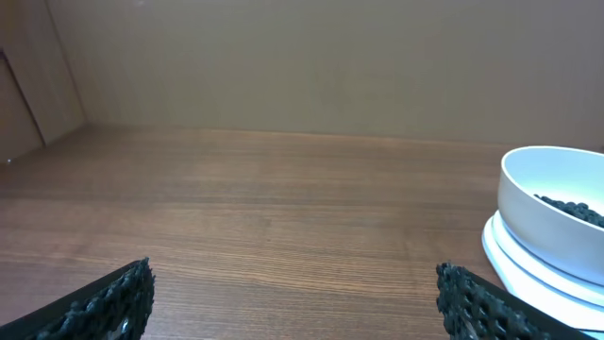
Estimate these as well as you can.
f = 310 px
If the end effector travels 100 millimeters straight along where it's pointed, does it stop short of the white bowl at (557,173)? yes
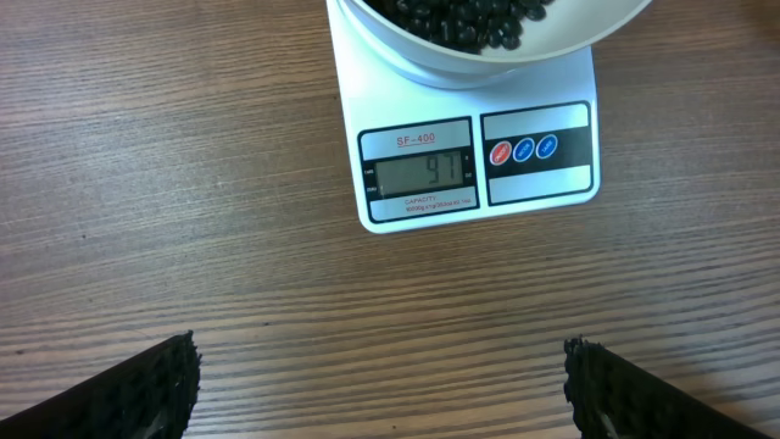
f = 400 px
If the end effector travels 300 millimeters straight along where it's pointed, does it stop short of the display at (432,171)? no
